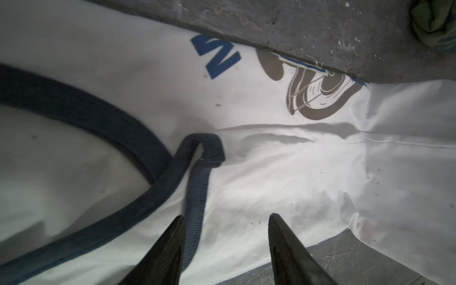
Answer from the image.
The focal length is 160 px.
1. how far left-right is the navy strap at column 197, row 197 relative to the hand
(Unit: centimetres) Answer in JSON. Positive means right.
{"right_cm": -2.3}
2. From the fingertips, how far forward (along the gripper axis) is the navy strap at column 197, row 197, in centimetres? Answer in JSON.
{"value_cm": 2.7}
